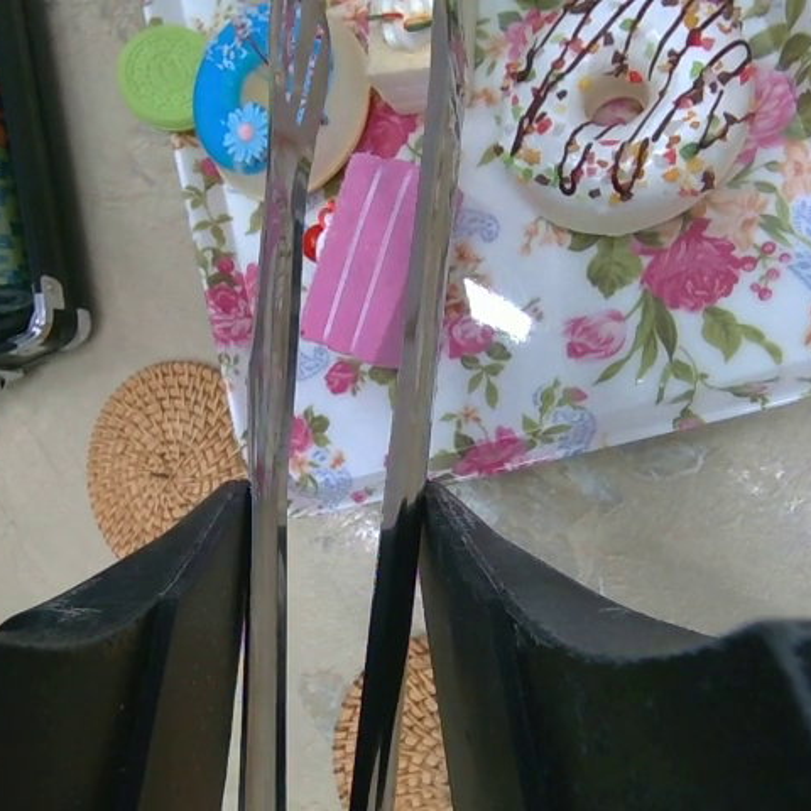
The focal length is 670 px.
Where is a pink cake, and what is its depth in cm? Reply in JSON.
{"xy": [352, 316], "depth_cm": 21.8}
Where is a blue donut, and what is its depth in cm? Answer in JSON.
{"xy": [232, 125], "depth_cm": 23.1}
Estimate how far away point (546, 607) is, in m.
0.08
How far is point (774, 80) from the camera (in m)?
0.19
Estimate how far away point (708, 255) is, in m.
0.20
